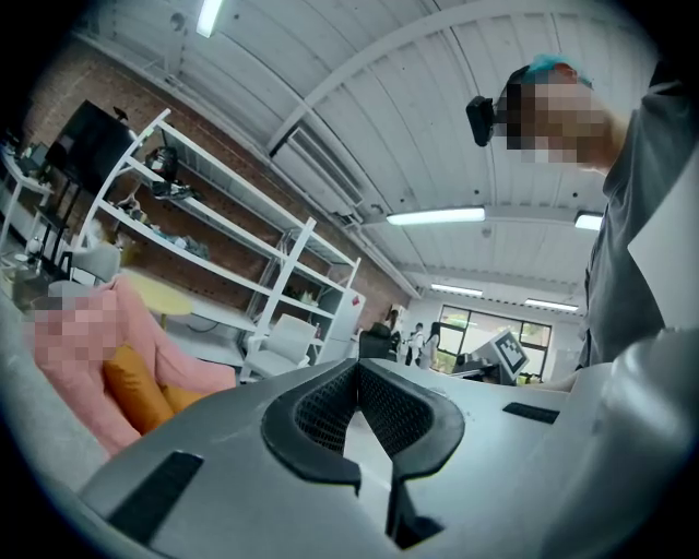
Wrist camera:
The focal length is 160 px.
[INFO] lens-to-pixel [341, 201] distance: 2.32 m.
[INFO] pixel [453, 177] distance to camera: 1.54 m.
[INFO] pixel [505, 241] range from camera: 2.02 m.
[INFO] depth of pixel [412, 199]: 2.16 m.
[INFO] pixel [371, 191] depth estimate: 2.33 m.
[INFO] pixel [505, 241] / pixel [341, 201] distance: 2.64 m.
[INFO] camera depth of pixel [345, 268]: 3.37 m.
